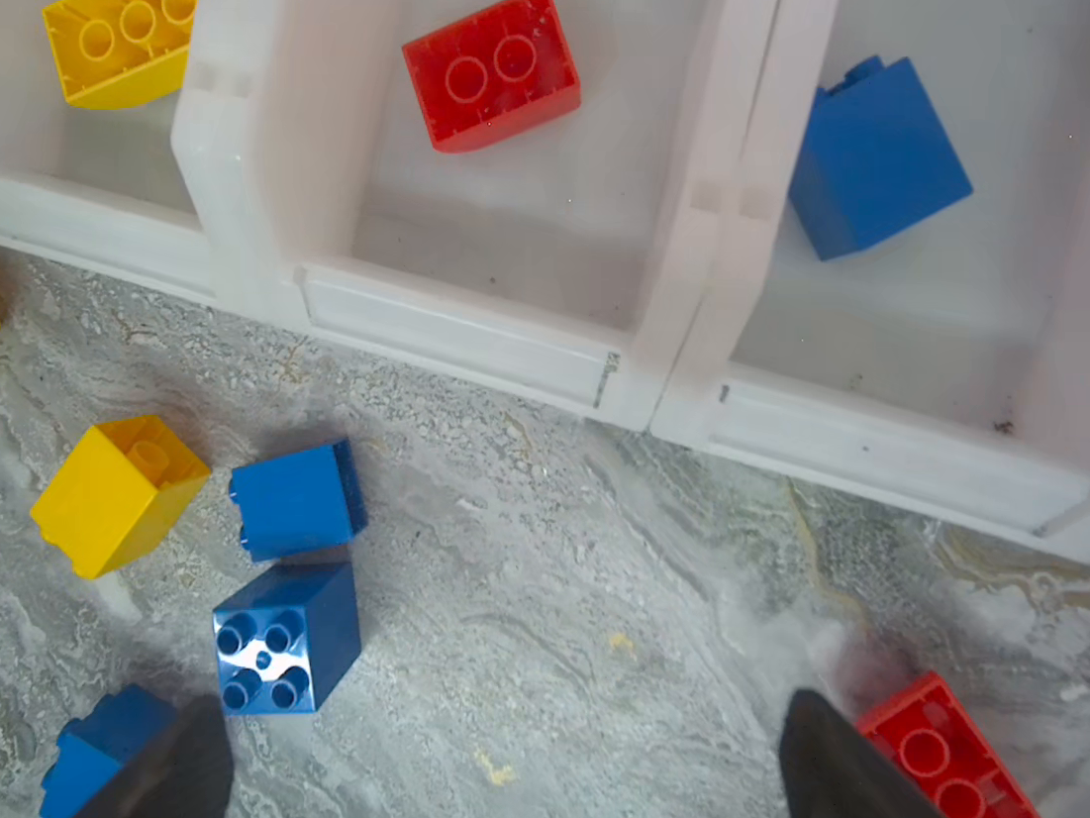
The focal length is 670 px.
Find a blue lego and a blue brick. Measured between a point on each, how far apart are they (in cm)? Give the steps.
Blue lego: pixel (286, 627), depth: about 20.2 cm
Blue brick: pixel (299, 495), depth: about 22.8 cm
Offset in the image plane: about 3.2 cm
Depth offset = 22.8 - 20.2 = 2.6 cm
Distance = sqrt(offset in the image plane^2 + depth offset^2) = sqrt(3.2^2 + 2.6^2) = 4.1 cm
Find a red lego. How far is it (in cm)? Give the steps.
Position in the image: (490, 70)
Opposite edges: (418, 103), (566, 43)
Apparent size = sqrt((566 - 418)^2 + (103 - 43)^2) = 160 px
Actual size: about 4.8 cm
Depth = focal length * actual size / apparent size = 670 * 4.8 / 160 = 20.1 cm
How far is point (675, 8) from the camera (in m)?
0.217
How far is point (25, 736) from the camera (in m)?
0.265
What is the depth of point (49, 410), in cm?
26.0
